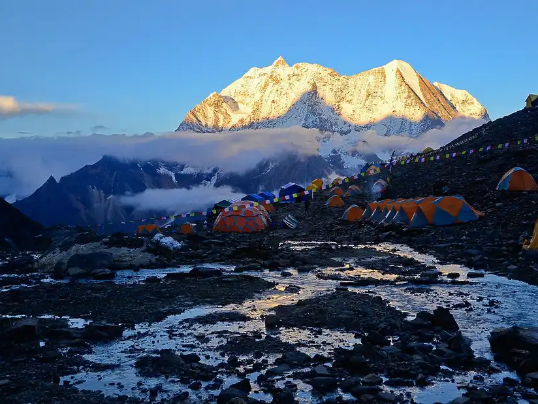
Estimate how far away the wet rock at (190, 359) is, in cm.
690.2
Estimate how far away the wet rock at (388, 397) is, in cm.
553.5
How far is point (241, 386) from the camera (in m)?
5.824
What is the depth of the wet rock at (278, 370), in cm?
646.9
